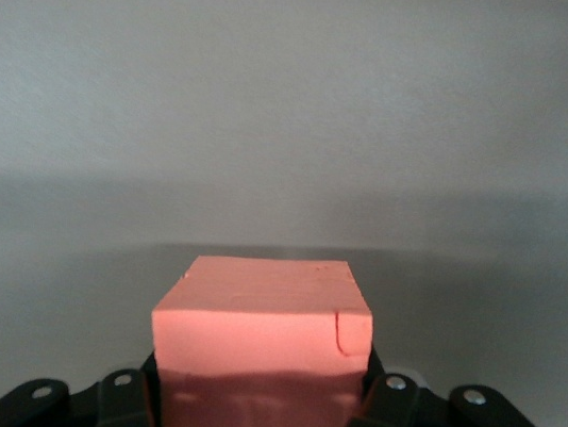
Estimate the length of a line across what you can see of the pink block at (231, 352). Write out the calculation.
True span ≈ 6.0 cm
Edges: (155, 352), (368, 352)
Apparent span = 368 − 155 = 213 px
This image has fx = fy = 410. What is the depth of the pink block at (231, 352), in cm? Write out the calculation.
Depth = focal length × true span ÷ apparent span = 410 × 6.0 ÷ 213 = 11.5 cm
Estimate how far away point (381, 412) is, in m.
0.10
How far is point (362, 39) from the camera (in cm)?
23.4
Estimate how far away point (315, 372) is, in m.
0.12
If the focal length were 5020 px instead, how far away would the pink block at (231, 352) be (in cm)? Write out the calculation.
Depth = focal length × true span ÷ apparent span = 5020 × 6.0 ÷ 213 = 141.4 cm
